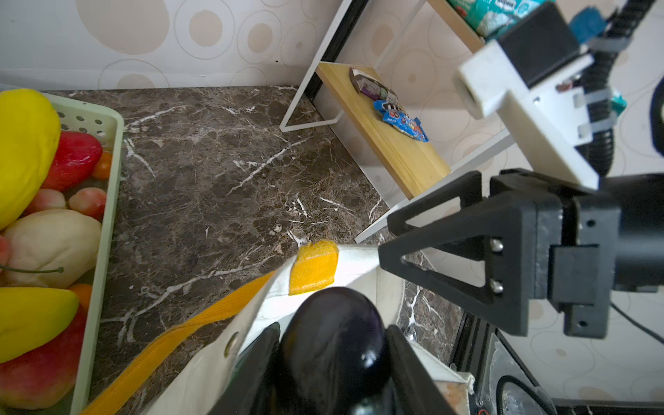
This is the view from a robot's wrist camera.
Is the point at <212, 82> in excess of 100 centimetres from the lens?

Nope

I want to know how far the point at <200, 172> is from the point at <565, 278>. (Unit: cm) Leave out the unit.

42.4

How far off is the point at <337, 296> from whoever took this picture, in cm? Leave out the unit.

8.3

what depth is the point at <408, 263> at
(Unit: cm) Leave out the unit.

14.4

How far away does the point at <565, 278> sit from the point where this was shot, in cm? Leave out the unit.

10.5

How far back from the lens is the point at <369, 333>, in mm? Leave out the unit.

76

